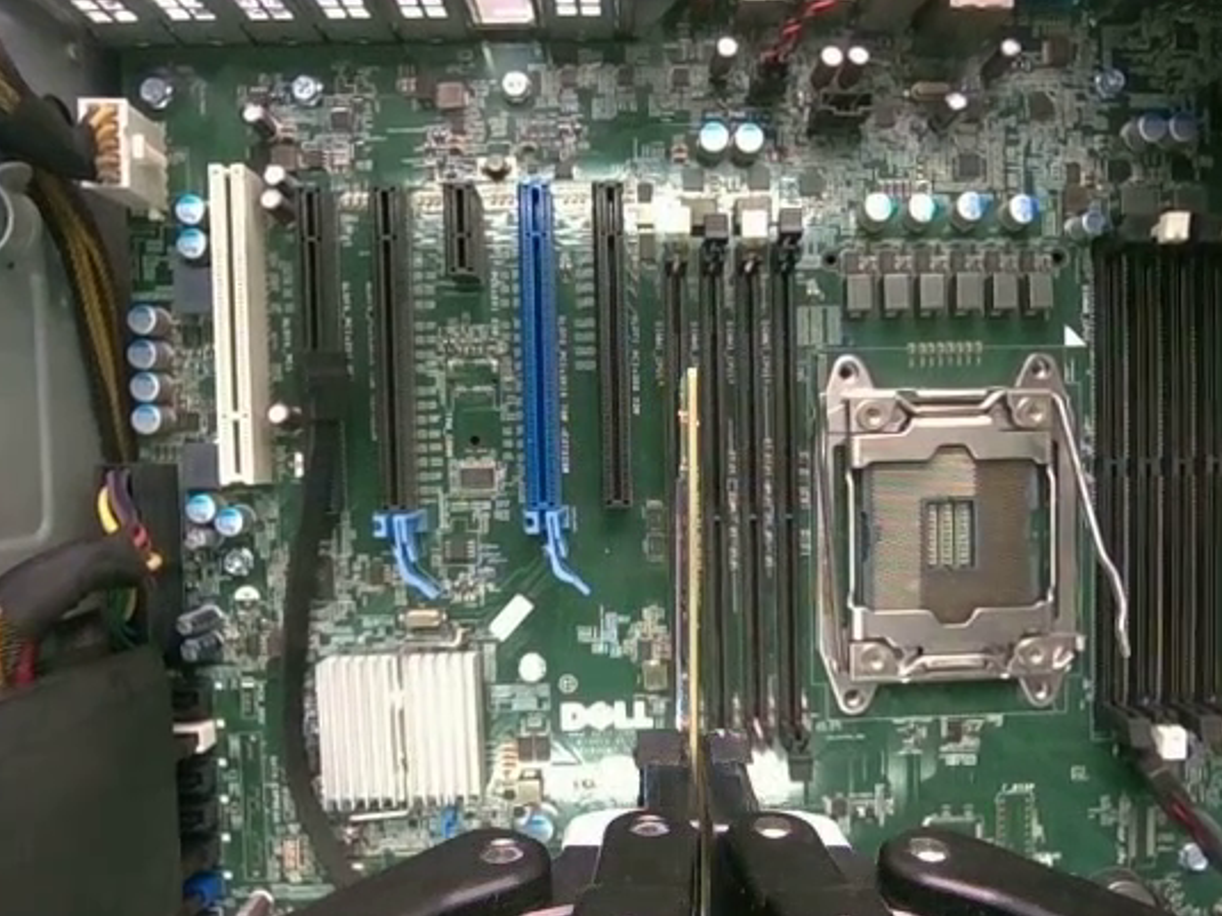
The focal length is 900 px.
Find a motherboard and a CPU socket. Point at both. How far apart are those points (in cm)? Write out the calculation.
Motherboard: pixel (770, 380), depth ≈ 25.6 cm
CPU socket: pixel (942, 485), depth ≈ 25.7 cm
Gap in the image plane ≈ 5.8 cm
Depth gap = 25.7 - 25.6 = 0.1 cm
Distance = √(gap in the image plane² + depth gap²) = √(5.8² + 0.1²) = 5.8 cm
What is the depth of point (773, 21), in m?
0.25
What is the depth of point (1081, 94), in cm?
25.8
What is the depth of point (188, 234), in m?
0.24
